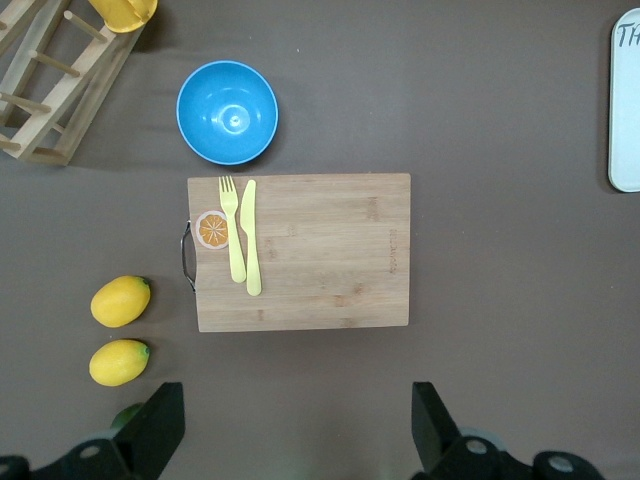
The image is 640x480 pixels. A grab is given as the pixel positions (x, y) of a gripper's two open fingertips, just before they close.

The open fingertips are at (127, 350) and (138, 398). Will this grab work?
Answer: No

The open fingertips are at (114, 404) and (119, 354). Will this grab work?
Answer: No

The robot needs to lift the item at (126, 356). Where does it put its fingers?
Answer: [[100, 338], [144, 378]]

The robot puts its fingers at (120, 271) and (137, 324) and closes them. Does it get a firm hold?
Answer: Yes

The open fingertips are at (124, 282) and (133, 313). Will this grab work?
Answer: No

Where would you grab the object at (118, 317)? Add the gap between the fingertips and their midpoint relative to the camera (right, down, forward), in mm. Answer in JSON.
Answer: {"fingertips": [[107, 275], [141, 322]], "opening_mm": 85, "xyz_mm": [-293, 81, 569]}

